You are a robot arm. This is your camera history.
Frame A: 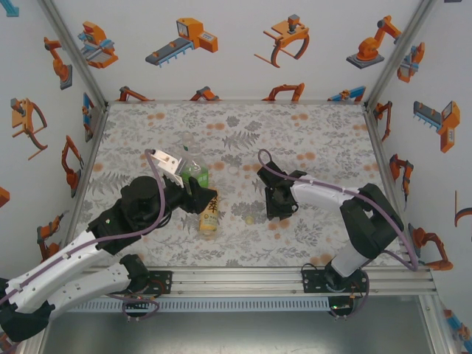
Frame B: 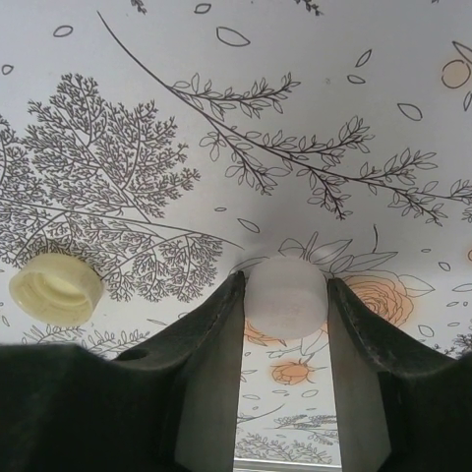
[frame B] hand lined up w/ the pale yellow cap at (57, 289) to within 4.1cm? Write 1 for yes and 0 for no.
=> 0
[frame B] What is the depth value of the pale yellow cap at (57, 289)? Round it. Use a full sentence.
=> The range from the camera to the pale yellow cap at (57, 289) is 16cm.
